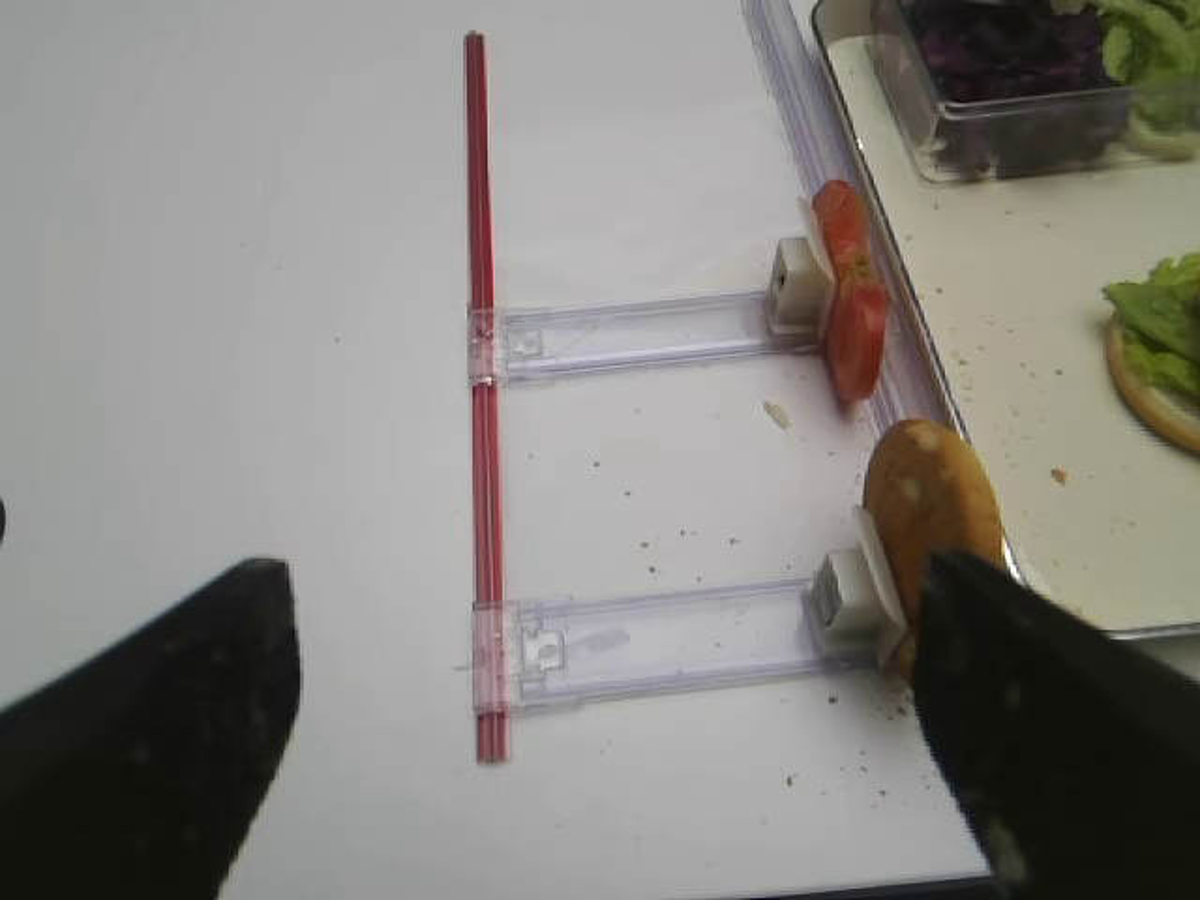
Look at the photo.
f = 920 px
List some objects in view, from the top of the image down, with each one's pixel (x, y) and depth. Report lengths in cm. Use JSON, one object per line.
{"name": "clear plastic container", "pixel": [945, 139], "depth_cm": 43.7}
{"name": "white tray", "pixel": [1007, 280], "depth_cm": 41.5}
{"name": "white plastic block", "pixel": [801, 287], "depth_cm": 37.5}
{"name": "green lettuce", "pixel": [1159, 315], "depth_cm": 37.4}
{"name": "red tomato slice", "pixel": [855, 330], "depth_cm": 34.9}
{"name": "clear plastic rail", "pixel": [516, 345], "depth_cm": 40.9}
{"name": "round bread slice", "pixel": [1176, 420], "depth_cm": 35.6}
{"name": "round bread slice", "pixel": [927, 490], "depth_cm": 27.6}
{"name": "clear plastic rail", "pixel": [546, 655], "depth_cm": 33.2}
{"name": "red rod", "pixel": [492, 728], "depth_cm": 31.9}

